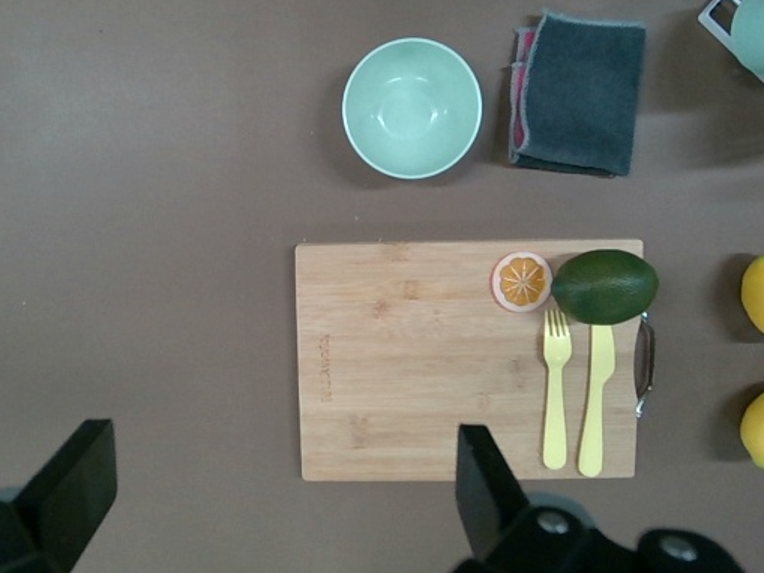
[INFO] depth to the yellow knife: 55 centimeters
[INFO] gripper opening for the green bowl: 12 centimeters
